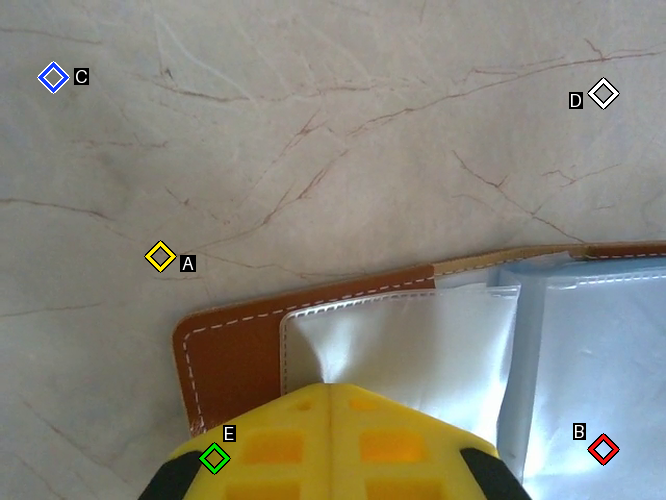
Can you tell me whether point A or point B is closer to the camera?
point A
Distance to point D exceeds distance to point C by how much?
1.5 inches
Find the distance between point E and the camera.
2.4 inches
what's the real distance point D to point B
3.9 inches
